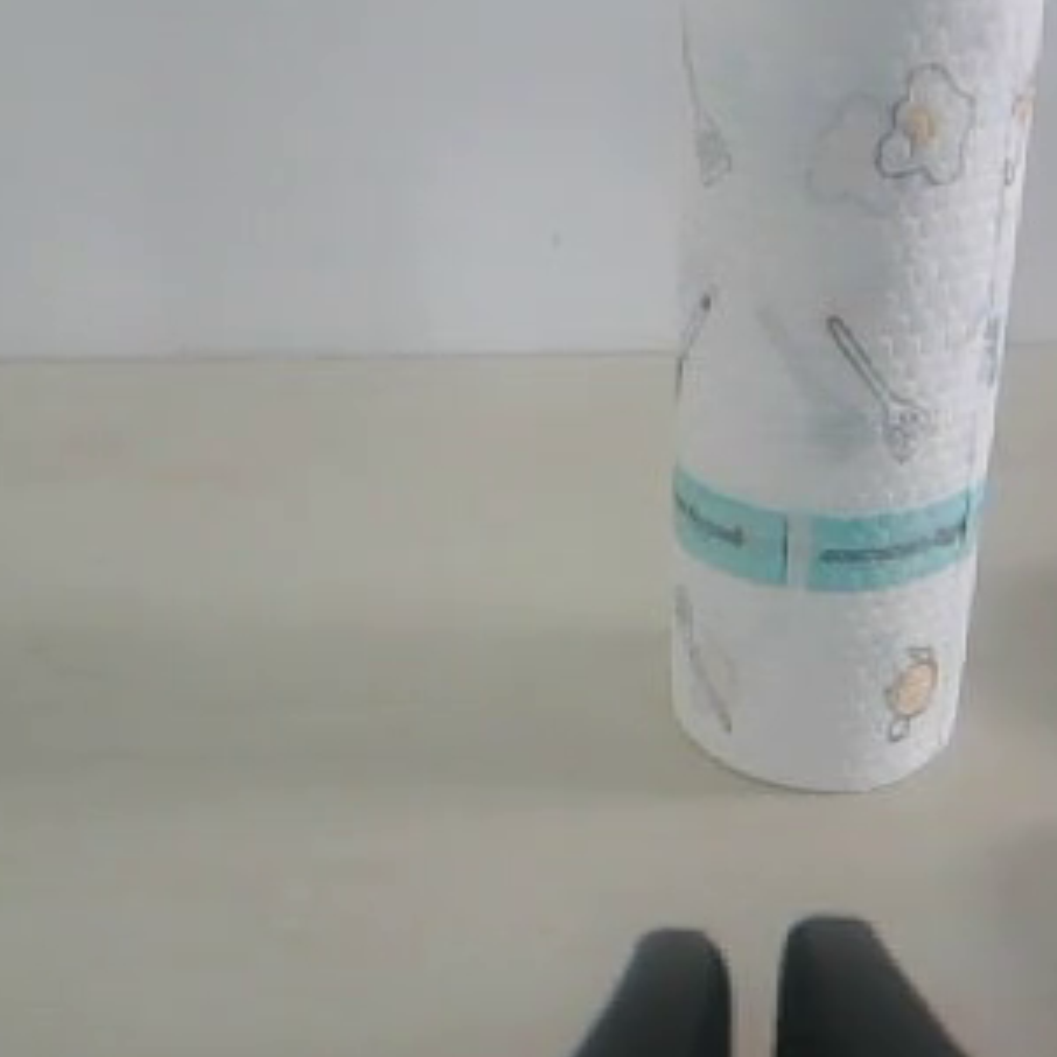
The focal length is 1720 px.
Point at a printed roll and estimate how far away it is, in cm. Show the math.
Position in the image: (848, 362)
Endpoints: (682, 319), (1001, 358)
Size in the image = sqrt((1001 - 682)^2 + (358 - 319)^2) = 321 px
True size ≈ 7.6 cm
Depth = focal length * true size / size in the image = 1720 * 7.6 / 321 = 40.7 cm
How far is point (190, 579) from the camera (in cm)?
51.7
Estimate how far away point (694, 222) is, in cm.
38.9
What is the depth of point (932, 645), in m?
0.439
